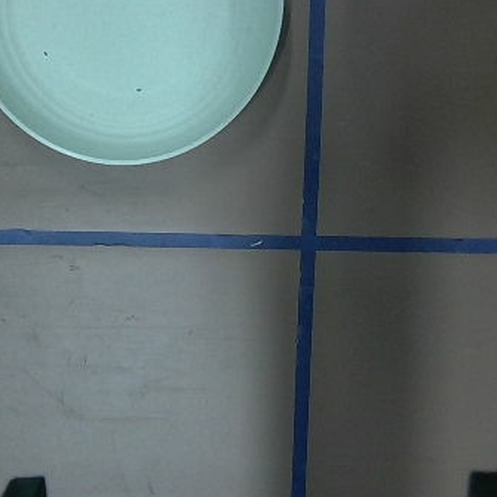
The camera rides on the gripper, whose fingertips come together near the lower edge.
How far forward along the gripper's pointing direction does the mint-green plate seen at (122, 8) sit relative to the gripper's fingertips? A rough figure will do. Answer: Approx. 12 in.
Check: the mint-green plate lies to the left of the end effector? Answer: Yes.
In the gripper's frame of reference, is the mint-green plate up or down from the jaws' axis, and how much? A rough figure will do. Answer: Up 7 in.
